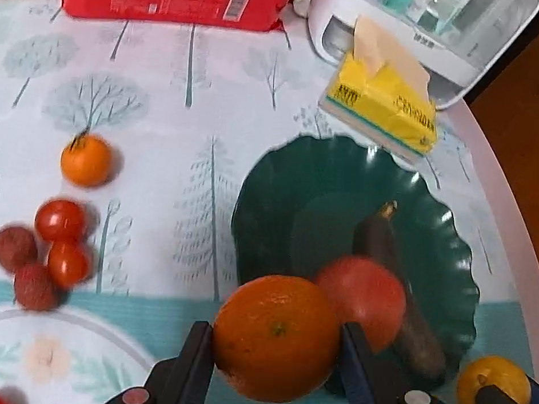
Question: Find the true width of the small orange located at 278,328. Use inches.
Answer: 1.6

Question: What is the depth value of the small orange located at 278,328? Use inches.
Answer: 4.2

